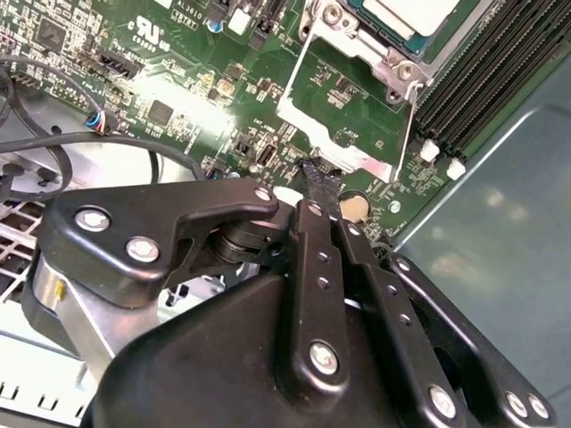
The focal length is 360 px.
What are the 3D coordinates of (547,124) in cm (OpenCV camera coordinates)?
(13.1, -4.4, 17.3)

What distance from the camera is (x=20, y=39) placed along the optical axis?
6.57 inches

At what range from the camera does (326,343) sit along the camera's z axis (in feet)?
0.215

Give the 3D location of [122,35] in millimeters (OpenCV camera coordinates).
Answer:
(-77, -85, 167)

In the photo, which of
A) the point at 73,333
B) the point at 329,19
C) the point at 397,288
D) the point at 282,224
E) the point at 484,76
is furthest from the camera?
the point at 484,76

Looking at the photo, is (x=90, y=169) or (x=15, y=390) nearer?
(x=15, y=390)

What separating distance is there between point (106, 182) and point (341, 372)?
0.680 feet

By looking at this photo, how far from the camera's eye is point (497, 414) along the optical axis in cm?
7.8

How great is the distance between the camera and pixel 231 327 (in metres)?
0.068

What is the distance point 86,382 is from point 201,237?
0.430ft

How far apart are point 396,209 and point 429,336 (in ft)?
0.408

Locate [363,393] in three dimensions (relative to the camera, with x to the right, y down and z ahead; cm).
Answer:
(1.5, 3.5, 6.8)

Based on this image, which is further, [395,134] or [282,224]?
[395,134]

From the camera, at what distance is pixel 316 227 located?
4.34 inches

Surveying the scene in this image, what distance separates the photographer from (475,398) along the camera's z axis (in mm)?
86

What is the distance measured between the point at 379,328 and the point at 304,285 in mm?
21

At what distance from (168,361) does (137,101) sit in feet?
0.534

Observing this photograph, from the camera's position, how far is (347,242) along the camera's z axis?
0.118m

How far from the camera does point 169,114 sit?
188 mm

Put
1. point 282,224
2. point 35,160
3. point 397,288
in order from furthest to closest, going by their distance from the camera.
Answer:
point 35,160
point 282,224
point 397,288

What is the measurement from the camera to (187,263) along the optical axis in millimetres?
99

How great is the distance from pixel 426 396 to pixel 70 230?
7.2 centimetres

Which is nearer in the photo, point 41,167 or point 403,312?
point 403,312
